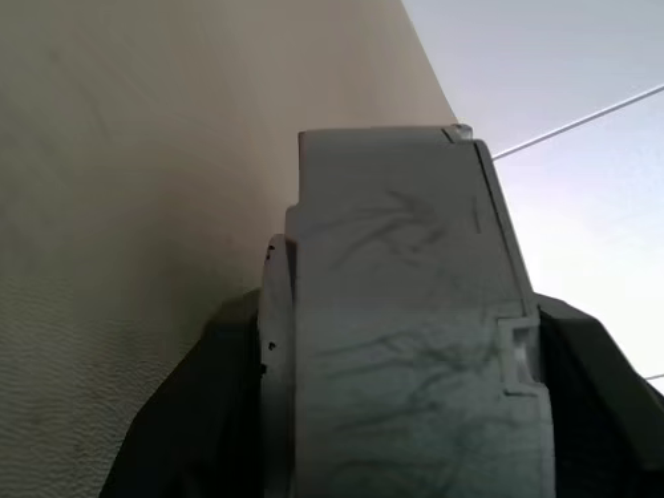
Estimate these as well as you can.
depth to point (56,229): 10.3 centimetres
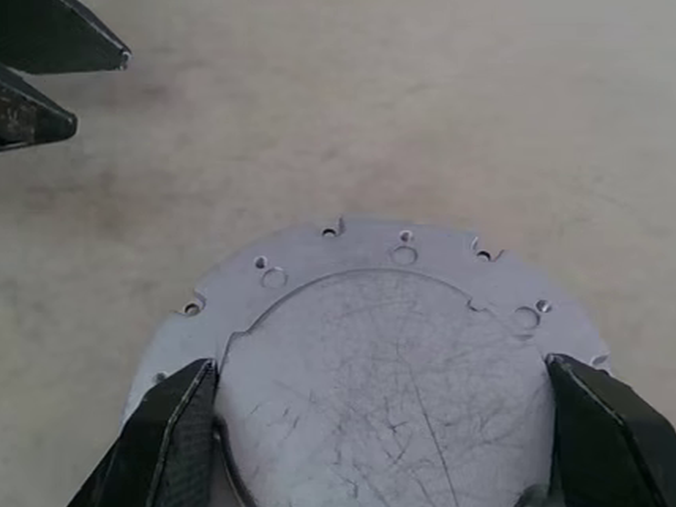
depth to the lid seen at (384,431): 9.6 centimetres
